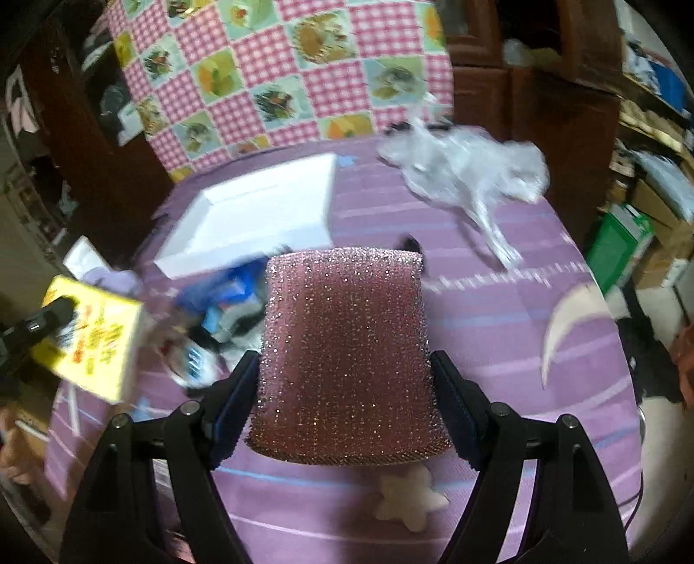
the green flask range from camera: Green flask not visible
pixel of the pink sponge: (347, 347)
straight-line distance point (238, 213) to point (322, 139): 29 cm
